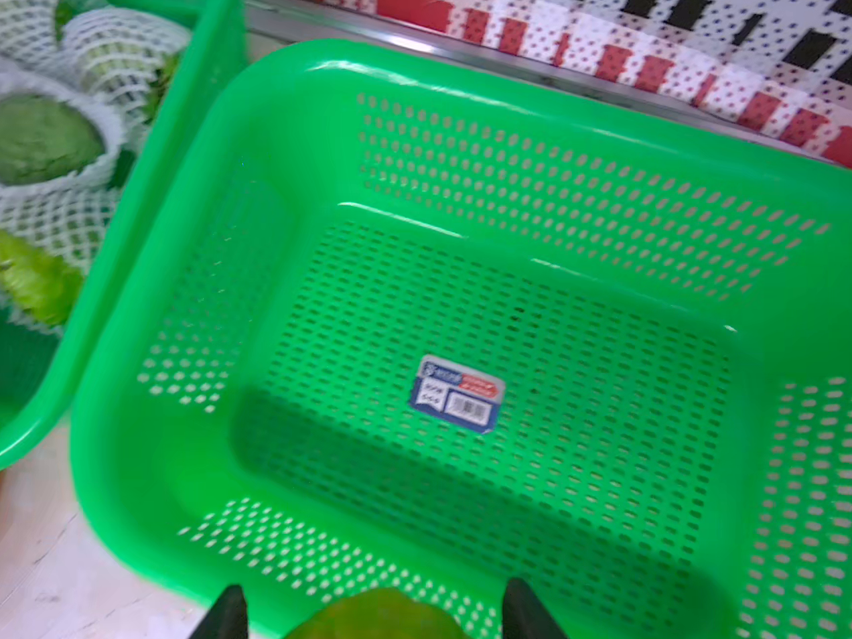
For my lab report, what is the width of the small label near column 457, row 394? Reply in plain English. Around 1.4 inches, I'd say.
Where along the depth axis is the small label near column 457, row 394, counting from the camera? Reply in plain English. 11.3 inches from the camera.
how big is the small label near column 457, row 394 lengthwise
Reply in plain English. 2.2 inches.
